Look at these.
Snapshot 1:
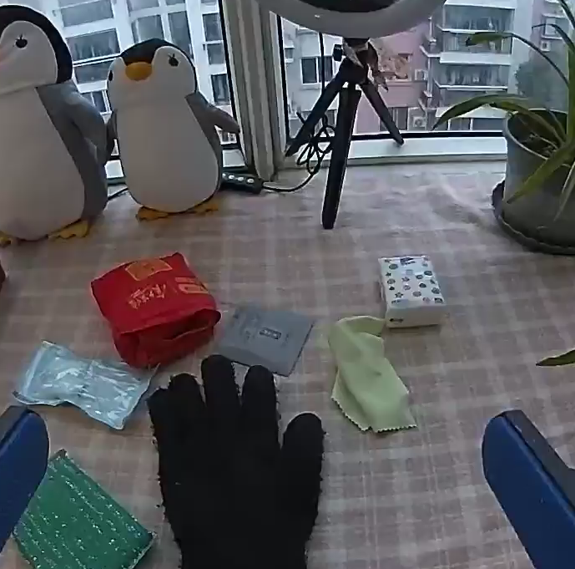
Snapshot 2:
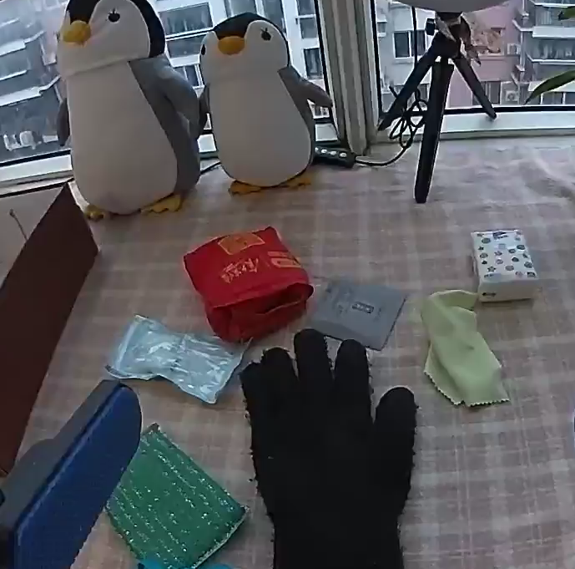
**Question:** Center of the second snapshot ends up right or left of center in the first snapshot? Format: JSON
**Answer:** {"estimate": "left"}

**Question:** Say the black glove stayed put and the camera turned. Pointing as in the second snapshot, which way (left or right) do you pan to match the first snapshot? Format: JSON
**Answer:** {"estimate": "right"}

